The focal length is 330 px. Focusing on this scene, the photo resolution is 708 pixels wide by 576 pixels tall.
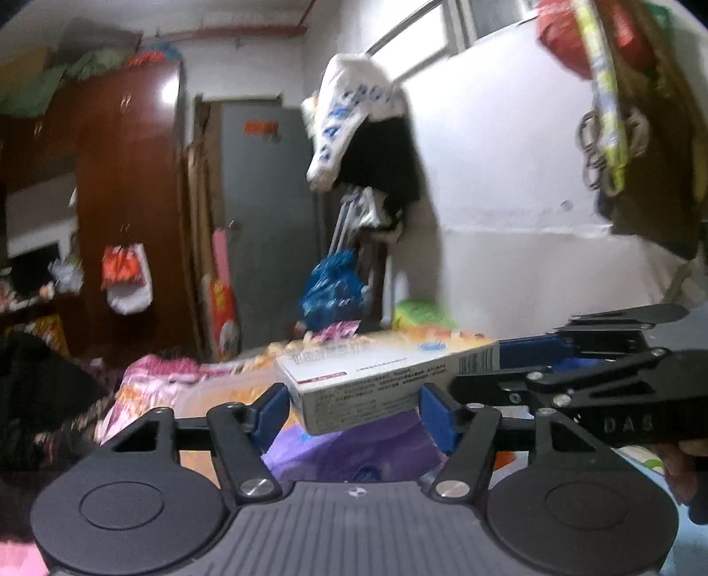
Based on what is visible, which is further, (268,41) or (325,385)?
(268,41)

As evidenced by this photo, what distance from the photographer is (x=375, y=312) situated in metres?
1.655

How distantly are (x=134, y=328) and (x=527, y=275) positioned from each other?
2.323m

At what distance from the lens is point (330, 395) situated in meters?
0.137

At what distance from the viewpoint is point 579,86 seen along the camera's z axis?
552 mm

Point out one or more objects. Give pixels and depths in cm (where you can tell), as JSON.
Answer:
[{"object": "purple bag", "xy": [354, 461]}, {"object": "grey door", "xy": [266, 222], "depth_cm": 246.2}]

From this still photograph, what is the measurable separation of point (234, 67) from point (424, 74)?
211.4 centimetres

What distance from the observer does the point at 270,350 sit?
3.852ft

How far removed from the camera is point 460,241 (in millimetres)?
1147

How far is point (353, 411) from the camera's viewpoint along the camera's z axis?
0.462 ft

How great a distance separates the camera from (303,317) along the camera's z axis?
5.075ft

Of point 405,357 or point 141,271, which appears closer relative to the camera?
point 405,357

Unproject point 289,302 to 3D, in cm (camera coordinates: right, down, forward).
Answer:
(-53.5, -11.3, 266.9)

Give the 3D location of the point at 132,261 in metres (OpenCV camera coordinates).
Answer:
(-1.467, -0.363, 1.796)

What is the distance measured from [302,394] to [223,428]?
5.2 cm

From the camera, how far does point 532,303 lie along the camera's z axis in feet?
2.923

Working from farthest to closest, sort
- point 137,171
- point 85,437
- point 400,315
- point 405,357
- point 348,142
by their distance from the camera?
point 137,171, point 400,315, point 348,142, point 85,437, point 405,357

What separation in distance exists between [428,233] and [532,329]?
0.608m
